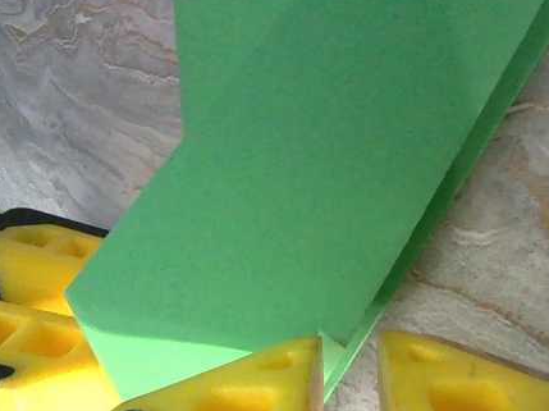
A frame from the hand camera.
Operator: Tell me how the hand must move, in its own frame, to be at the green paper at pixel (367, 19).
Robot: right: 0.1 in, up: 2.3 in, forward: 0.5 in
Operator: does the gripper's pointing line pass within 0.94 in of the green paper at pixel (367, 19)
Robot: nope
